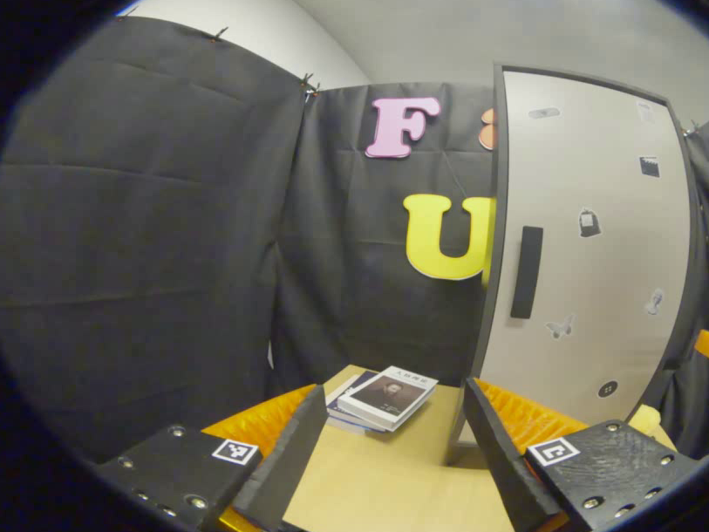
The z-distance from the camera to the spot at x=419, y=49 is 87 inches.
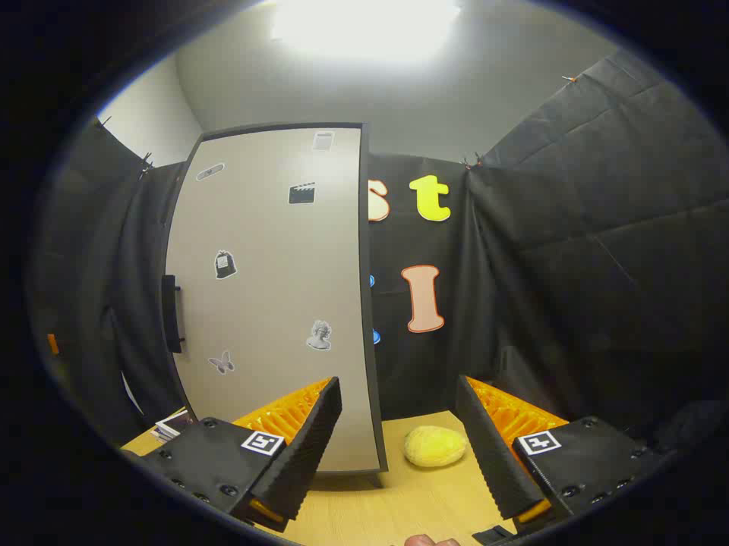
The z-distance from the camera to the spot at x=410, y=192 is 48 inches.
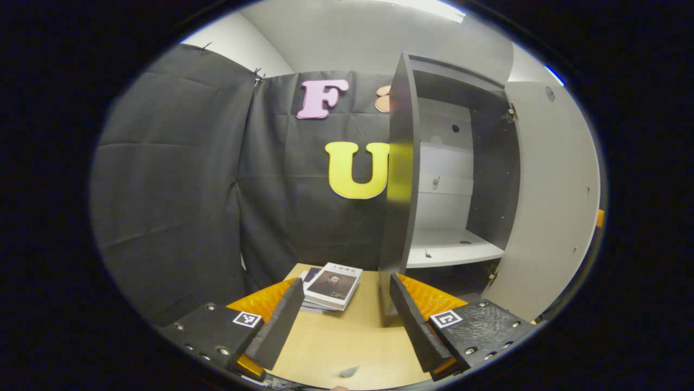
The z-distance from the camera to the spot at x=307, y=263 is 43 inches.
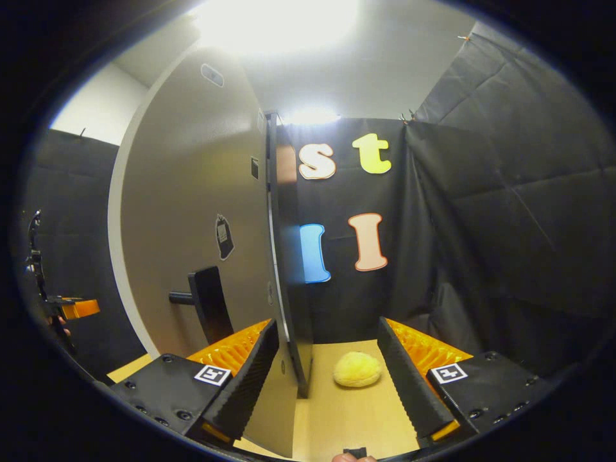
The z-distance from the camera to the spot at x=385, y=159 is 40 inches.
